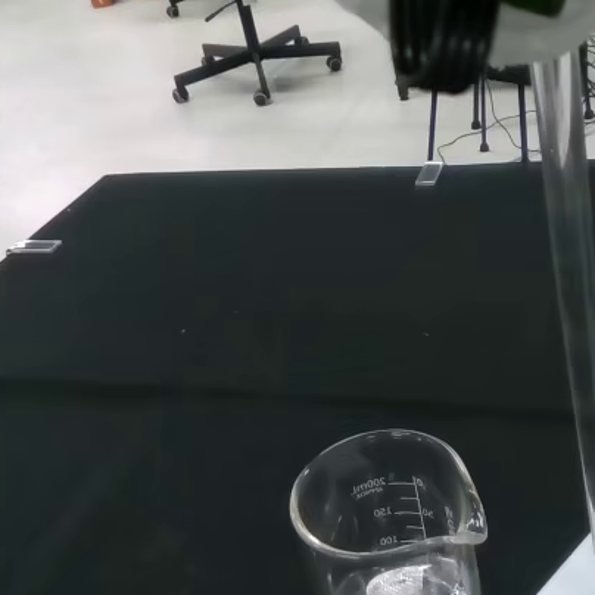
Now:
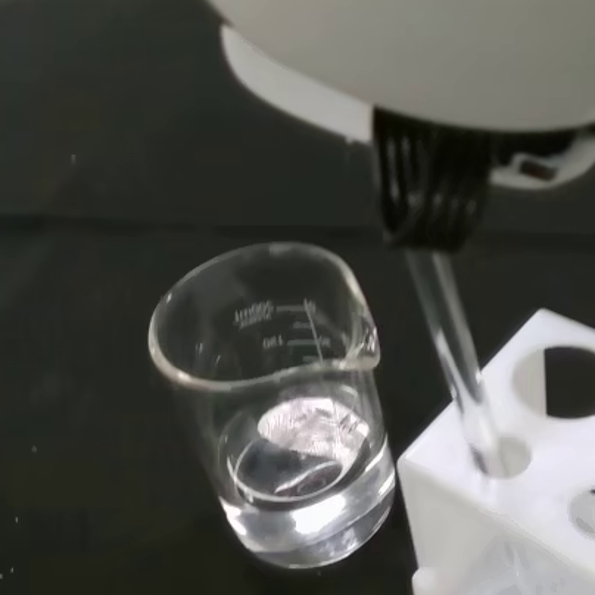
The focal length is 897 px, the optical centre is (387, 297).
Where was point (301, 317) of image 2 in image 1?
[409, 491]
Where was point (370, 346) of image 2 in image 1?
[479, 523]
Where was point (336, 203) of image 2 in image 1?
[421, 380]
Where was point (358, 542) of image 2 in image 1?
out of view
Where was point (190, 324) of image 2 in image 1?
[320, 495]
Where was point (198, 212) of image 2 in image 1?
[297, 385]
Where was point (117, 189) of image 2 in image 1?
[224, 361]
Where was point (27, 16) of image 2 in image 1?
[139, 201]
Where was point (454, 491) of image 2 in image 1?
out of view
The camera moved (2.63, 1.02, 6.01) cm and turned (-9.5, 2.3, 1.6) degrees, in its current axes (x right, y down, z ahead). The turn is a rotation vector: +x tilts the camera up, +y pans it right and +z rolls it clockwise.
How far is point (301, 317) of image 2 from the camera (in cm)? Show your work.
Same point in image 1: (409, 491)
Lens distortion: small
Corrected for the turn = (409, 491) rotated by (9.5, -2.3, -1.6) degrees = (376, 339)
Parallax in x = 376 - 301 = 75 px
Pixels from centre = 376 - 387 = -11 px
Depth = (focal length * move right - pixels from centre * move ahead) / parallax = (897 * 2.63 - (-11) * 6.01) / 75 = (2359.11 - (-66.11)) / 75 = 2425.22 / 75 = 32.3 cm
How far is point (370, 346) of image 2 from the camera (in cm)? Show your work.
Same point in image 1: (479, 523)
Lens distortion: small
Corrected for the turn = (479, 523) rotated by (9.5, -2.3, -1.6) degrees = (445, 367)
Parallax in x = 445 - 370 = 75 px
Pixels from centre = 445 - 387 = 58 px
Depth = (focal length * move right - pixels from centre * move ahead) / parallax = (897 * 2.63 - 58 * 6.01) / 75 = (2359.11 - 348.58) / 75 = 2010.53 / 75 = 26.8 cm
